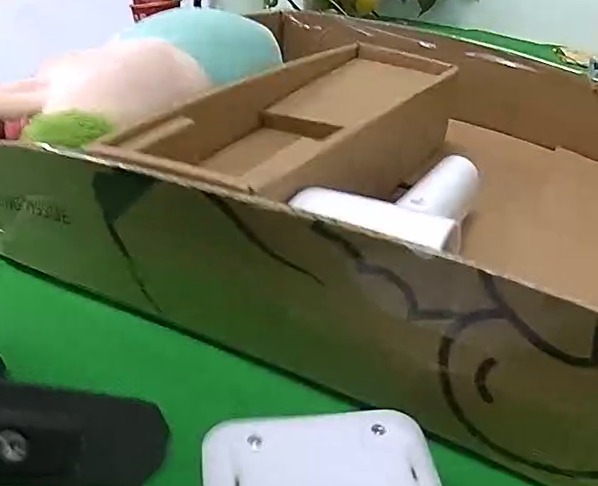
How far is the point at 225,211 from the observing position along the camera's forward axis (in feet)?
0.57

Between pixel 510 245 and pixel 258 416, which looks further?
pixel 510 245

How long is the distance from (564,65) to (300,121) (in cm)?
82.4

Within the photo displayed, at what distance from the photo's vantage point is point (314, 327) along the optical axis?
179 millimetres

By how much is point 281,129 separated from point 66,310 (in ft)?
0.50

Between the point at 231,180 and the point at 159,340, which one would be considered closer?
the point at 231,180

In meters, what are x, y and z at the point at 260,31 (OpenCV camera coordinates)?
(-0.020, -0.132, 0.321)

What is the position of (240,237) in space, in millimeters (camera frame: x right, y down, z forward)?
(-18, -2, 176)

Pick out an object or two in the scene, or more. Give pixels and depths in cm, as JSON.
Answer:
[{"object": "long cardboard box", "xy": [561, 371], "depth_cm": 13.8}]

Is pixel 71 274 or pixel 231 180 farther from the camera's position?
pixel 71 274

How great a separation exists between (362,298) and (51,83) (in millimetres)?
186

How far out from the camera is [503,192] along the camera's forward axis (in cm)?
34.2

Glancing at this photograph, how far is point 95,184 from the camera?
198mm

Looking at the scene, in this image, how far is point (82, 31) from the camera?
1.72 meters

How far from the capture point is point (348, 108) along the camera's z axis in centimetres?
31.4

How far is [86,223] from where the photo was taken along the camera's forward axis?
21.2cm

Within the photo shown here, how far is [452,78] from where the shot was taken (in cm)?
36.3

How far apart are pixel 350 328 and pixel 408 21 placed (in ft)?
3.81
